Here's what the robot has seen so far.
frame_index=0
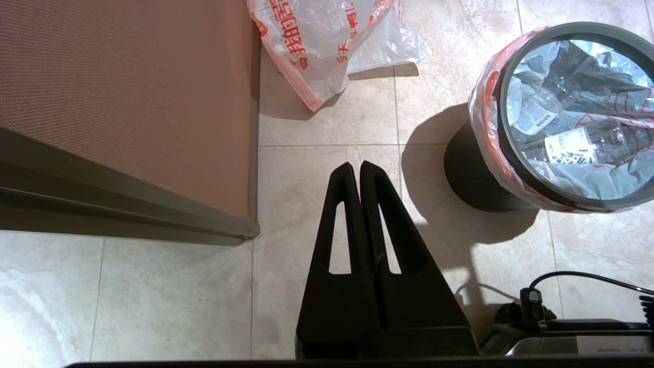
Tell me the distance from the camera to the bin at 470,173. Roughly 59.9 cm.
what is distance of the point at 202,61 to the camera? Roughly 37.8 cm.
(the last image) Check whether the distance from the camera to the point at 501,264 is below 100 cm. Yes.
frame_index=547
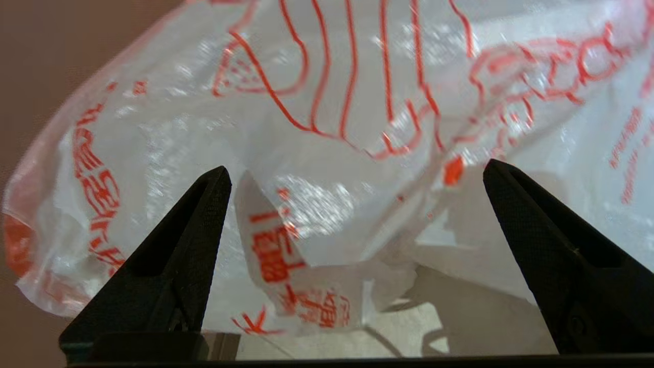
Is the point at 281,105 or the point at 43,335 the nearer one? The point at 281,105.
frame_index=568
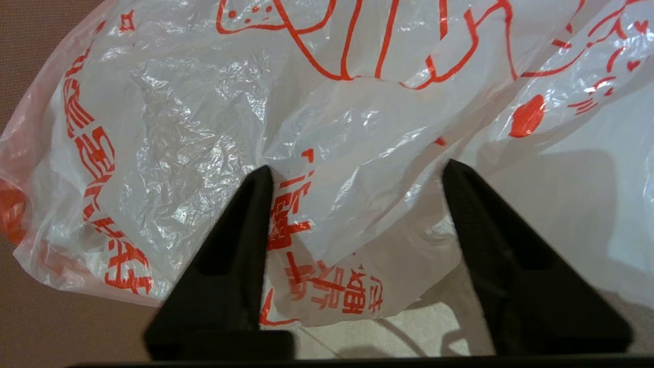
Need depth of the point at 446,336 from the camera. Roughly 29.8 cm.
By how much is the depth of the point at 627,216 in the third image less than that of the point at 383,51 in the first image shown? 53.6 cm.
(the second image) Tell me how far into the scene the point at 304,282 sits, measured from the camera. Roughly 18.0 cm.
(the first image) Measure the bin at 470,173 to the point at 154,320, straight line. Roughly 66.2 cm.
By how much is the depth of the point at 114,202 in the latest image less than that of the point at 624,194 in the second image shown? 4.4 cm.
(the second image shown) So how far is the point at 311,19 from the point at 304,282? Roughly 15.3 cm.
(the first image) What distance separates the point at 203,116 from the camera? Roughly 37.7 cm.
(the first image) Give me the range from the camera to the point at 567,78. Roughly 49.4 cm.
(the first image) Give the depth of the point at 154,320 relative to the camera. Roughly 65.9 cm.
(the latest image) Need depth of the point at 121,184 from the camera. Roughly 16.1 cm.
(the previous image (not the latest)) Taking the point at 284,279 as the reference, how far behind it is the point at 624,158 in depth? Roughly 3.1 cm.
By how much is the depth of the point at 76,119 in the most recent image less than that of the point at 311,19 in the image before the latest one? 3.0 cm.
